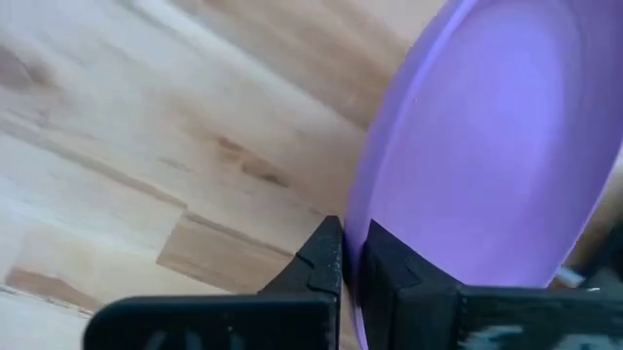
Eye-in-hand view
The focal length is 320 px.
Taking depth into account, the surface at (258, 278) and the surface at (364, 305) are 13.6 cm apart.
Of the surface at (349, 126) and the surface at (421, 203), the camera is closer to the surface at (421, 203).
The estimated depth of the surface at (364, 305) from the camera is 8.4 cm.
